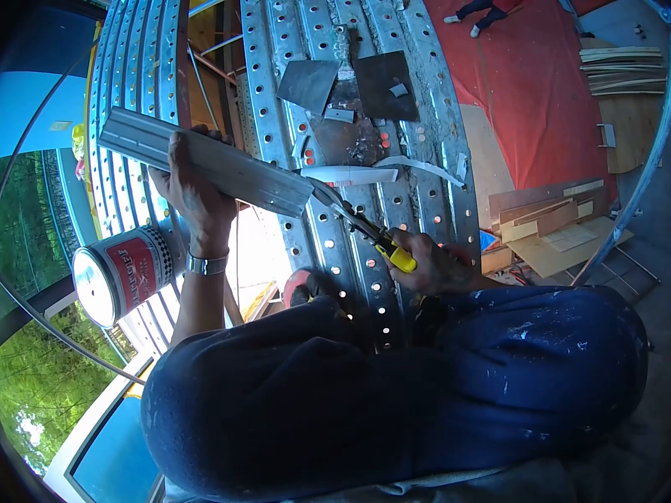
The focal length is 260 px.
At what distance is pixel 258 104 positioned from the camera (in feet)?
1.37

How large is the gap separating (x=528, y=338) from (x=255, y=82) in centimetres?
56.4

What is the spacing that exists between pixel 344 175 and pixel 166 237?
16.48 inches

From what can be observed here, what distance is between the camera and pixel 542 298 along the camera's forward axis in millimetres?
161

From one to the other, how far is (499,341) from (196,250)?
0.29m

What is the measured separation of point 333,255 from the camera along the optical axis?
19.05 inches

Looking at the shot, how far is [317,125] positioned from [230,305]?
1.402 ft

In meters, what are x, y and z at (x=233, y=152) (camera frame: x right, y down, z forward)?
(-0.110, -0.105, 0.246)

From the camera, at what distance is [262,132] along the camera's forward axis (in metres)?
0.43

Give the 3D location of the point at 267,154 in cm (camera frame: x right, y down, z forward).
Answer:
(-12.8, -17.8, 44.2)

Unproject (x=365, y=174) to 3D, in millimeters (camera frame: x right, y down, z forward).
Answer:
(48, -126, 406)

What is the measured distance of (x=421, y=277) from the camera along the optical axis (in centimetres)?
30.4

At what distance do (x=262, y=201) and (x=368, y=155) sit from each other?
236 mm

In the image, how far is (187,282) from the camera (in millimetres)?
247

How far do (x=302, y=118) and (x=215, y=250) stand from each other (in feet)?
0.96

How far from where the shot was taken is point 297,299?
47.9cm

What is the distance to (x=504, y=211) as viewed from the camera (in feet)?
9.39

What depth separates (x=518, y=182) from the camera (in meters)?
2.72

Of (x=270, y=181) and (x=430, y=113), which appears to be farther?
(x=430, y=113)
